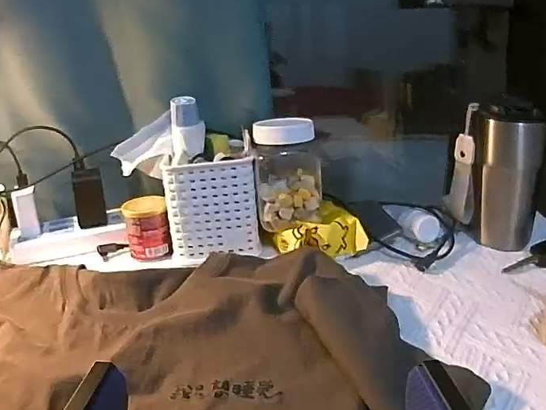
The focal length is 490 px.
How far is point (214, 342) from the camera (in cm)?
37.9
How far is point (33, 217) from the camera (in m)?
0.554
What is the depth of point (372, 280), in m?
0.474
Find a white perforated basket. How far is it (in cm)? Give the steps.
Pixel: (212, 210)
Opposite edges: (167, 211), (256, 204)
Apparent size = √((256 - 167)² + (211 - 204)²) = 89 px
Real size ≈ 9.3 cm
Depth = focal length × real size / apparent size = 490 × 9.3 / 89 = 51.2 cm
